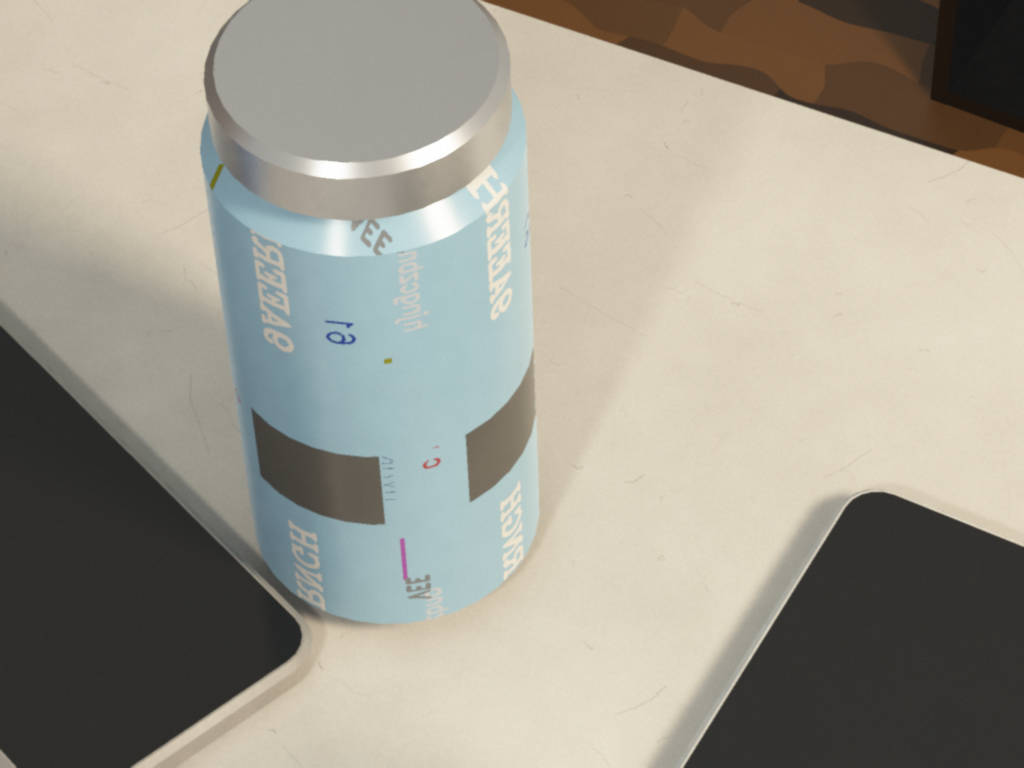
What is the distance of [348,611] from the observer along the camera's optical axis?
2.242ft

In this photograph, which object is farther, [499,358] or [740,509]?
[740,509]

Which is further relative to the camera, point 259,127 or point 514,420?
point 514,420

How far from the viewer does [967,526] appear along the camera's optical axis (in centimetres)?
69.4

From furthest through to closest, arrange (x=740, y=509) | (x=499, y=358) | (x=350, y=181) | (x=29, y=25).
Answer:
(x=29, y=25) → (x=740, y=509) → (x=499, y=358) → (x=350, y=181)

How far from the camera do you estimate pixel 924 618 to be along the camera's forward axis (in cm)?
67.9

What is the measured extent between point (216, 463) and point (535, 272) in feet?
0.298

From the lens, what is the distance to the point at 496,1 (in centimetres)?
221.2

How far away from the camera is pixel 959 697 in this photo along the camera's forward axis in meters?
0.665

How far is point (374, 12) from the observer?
0.611 meters

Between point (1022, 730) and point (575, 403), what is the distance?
132 millimetres

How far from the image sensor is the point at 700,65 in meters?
2.166

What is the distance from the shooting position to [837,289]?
751 millimetres

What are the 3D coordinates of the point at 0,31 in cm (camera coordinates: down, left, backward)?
(-8.9, 12.9, -81.6)

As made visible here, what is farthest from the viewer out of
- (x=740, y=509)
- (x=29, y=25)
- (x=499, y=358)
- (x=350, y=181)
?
(x=29, y=25)

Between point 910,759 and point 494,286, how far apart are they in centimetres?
13.1

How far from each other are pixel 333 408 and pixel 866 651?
0.416 feet

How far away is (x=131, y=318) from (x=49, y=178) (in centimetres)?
5.2

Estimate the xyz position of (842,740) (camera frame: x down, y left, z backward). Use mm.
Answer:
(73, -67, -659)

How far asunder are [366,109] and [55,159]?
209mm

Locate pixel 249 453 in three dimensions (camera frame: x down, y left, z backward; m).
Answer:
(0.014, 0.054, -0.669)

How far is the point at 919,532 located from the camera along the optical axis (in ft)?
2.275

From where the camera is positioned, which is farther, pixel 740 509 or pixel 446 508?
pixel 740 509
